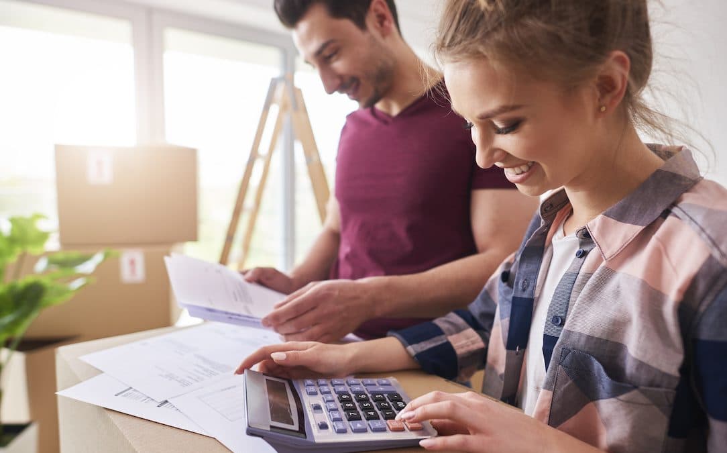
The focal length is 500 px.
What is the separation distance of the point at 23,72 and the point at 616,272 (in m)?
2.30

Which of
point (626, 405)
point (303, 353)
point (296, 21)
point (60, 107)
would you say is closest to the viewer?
point (626, 405)

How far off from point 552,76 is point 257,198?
1.81 metres

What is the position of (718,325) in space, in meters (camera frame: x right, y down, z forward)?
(0.29, 0.08, 0.41)

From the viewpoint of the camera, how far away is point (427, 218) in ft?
3.19

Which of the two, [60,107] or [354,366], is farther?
[60,107]

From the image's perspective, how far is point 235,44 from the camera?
254 cm

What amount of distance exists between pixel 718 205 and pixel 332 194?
0.95 meters

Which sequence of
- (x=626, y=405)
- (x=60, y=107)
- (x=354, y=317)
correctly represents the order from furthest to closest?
(x=60, y=107) → (x=354, y=317) → (x=626, y=405)

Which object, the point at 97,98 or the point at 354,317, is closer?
the point at 354,317

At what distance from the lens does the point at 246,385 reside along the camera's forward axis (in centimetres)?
50

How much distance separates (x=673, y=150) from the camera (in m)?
0.55

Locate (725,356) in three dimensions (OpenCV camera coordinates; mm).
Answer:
(291, 105, 400)

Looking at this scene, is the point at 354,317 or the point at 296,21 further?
the point at 296,21

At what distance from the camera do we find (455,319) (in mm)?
750

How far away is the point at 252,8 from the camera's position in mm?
2219

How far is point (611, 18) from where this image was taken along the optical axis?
0.48 metres

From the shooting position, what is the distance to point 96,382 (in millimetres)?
629

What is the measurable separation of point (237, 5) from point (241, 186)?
2.68 ft

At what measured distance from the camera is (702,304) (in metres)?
0.42

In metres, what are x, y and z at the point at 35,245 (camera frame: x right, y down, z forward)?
(-0.62, 0.04, 0.93)

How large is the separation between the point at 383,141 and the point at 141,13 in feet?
5.51

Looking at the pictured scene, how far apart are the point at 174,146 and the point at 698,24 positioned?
1.53 meters
